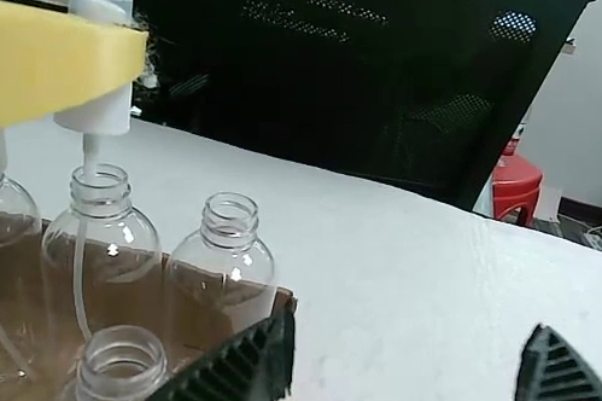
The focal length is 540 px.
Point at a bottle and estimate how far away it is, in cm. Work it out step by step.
Position in the image: (221, 271)
Endpoints: (165, 280), (274, 280)
Size in the image = 274 - 165 = 109 px
True size ~ 3.9 cm
Distance from the camera = focal length * true size / size in the image = 540 * 3.9 / 109 = 19.3 cm
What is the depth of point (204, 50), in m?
0.581
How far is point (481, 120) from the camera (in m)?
0.569
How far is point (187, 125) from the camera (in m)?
0.653
